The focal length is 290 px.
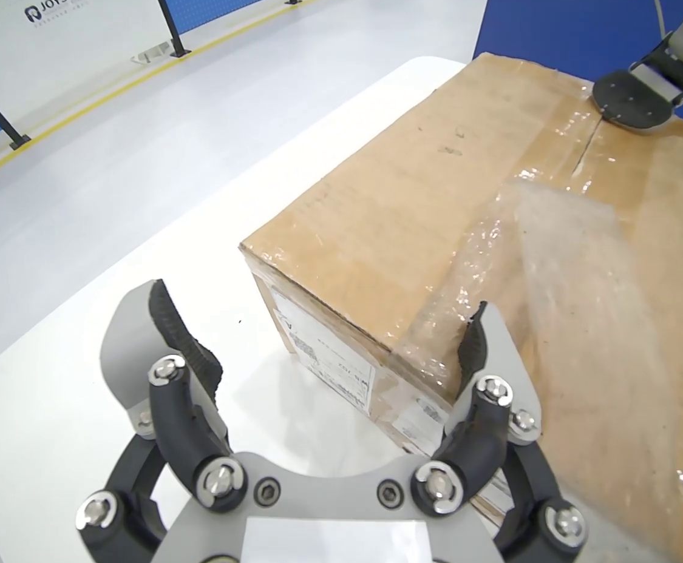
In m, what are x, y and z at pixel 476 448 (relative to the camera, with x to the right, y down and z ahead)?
(0.032, 0.040, 0.068)

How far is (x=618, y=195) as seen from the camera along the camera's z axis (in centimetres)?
17.4

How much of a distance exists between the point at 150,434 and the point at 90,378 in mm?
286

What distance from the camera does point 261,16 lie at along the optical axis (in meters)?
2.616

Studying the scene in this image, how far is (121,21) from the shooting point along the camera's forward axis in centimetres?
184.8

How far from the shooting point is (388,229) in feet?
0.509

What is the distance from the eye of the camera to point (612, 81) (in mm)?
224

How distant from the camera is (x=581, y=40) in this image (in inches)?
26.29

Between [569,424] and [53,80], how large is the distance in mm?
2933

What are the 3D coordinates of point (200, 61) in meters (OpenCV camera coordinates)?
(-1.108, -1.734, 2.190)

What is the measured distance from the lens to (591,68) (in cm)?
69.3

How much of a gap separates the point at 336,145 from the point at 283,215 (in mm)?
358

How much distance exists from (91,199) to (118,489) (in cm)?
184.5

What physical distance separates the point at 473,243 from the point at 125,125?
2347 millimetres

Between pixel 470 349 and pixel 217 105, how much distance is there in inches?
87.43

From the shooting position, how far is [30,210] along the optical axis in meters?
1.348

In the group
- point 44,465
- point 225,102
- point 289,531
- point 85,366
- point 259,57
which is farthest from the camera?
point 259,57

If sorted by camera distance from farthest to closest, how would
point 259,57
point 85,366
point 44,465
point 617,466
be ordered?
1. point 259,57
2. point 85,366
3. point 44,465
4. point 617,466

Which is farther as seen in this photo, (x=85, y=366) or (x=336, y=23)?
(x=336, y=23)

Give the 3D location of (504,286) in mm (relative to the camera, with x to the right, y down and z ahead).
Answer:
(75, 2, 137)

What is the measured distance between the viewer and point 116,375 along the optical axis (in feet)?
0.241

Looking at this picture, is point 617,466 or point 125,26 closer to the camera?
point 617,466
